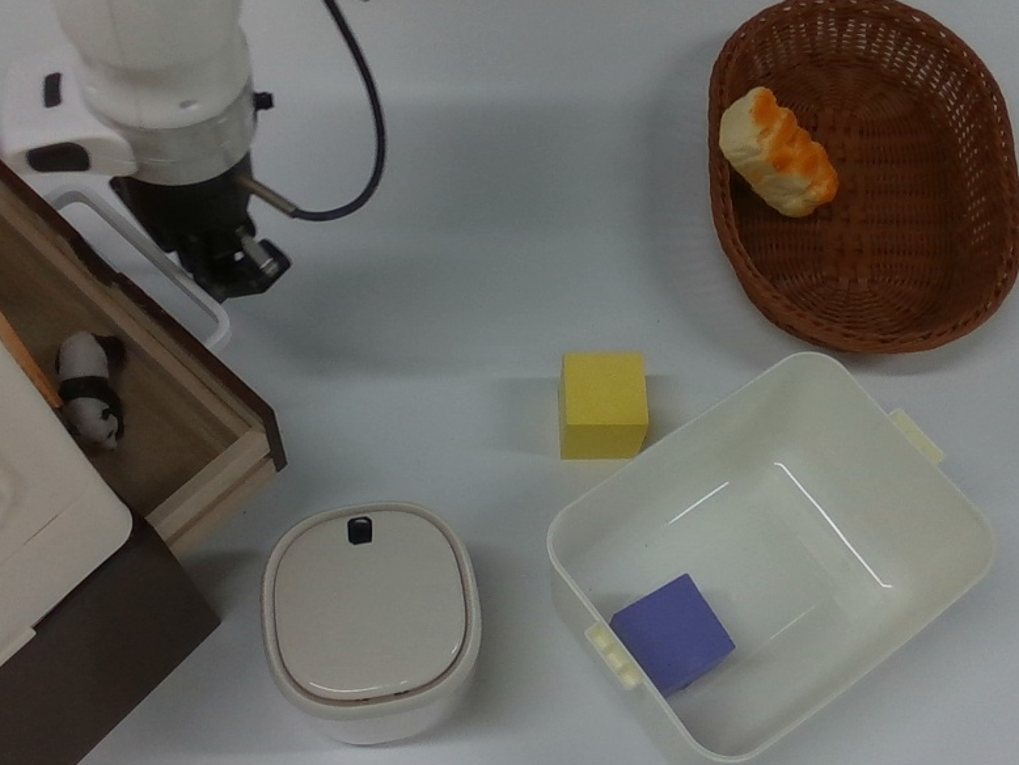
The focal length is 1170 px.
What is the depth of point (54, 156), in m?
0.60
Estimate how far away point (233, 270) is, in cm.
75.3
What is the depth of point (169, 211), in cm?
65.2
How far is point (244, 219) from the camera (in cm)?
69.2
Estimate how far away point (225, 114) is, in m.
0.59
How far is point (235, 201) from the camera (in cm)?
66.9
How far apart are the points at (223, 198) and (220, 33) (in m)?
0.13
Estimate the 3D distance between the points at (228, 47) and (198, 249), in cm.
17.4
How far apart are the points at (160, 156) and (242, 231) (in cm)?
10.8
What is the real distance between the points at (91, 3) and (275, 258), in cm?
23.3
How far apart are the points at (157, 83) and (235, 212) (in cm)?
13.3
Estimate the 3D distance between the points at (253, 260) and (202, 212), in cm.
5.9
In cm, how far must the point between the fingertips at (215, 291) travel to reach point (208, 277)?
5.1
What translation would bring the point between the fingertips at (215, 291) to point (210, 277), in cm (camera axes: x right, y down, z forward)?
0.9, -0.4, -5.0
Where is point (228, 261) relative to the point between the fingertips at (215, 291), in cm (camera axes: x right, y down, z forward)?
2.1, -1.4, -4.9
